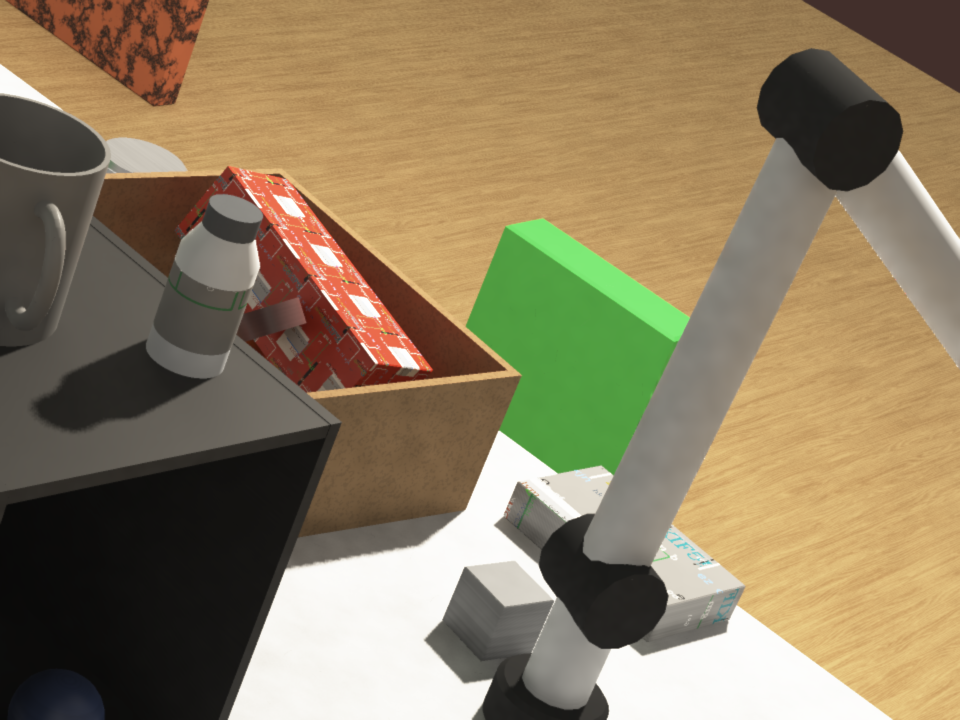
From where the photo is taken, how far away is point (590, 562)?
1.609 meters

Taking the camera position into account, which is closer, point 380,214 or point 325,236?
point 325,236

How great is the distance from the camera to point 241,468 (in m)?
1.447

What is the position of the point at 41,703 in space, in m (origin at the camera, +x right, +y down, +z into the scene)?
(-0.245, 0.192, 1.433)

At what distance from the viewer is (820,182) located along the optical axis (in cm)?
149.1

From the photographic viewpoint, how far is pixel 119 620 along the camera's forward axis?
153.2 cm

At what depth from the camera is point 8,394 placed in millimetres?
1306

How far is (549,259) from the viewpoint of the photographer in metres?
3.244

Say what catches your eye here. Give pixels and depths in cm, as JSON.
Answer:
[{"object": "box", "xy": [325, 290], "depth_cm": 183.0}]

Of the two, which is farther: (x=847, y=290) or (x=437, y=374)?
(x=847, y=290)

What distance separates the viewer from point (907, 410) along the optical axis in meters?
4.620

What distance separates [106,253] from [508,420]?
6.122ft

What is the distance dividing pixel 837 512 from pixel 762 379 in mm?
420

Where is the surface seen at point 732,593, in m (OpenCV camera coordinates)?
(0.185, 0.171, 1.878)

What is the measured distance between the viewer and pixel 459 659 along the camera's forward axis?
172.6 cm

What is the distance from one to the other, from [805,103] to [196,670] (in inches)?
18.98

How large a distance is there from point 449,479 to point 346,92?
10.502 feet

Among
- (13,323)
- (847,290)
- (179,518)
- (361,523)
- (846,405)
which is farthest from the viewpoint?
(847,290)
